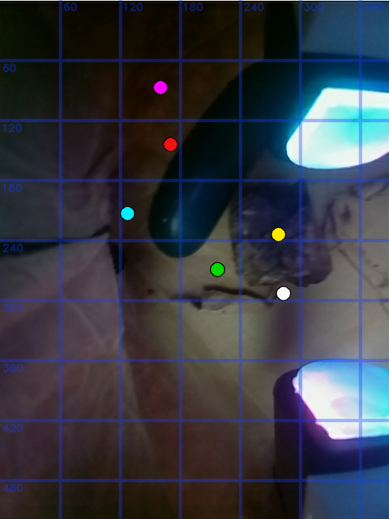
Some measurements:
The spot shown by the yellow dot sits 0.078m from the camera.
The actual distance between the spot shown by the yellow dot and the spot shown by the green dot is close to 0.030m.
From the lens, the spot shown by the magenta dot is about 0.089m away.
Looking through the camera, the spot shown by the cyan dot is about 0.099m away.
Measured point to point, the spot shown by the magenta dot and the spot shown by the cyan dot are 0.045m apart.
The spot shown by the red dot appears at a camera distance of 0.096m.
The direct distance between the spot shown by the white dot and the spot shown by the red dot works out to 0.069m.
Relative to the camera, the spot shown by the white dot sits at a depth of 0.101m.
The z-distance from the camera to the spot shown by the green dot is 0.101m.
